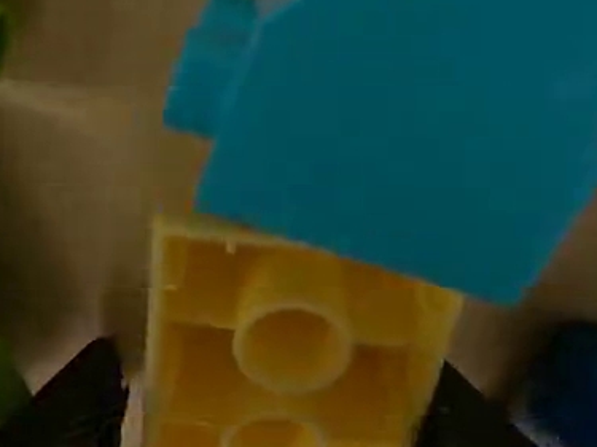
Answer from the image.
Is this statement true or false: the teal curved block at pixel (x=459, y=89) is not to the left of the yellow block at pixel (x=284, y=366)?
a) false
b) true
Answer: b
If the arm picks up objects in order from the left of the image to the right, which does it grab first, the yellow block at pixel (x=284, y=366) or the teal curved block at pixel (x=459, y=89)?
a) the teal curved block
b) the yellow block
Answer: b
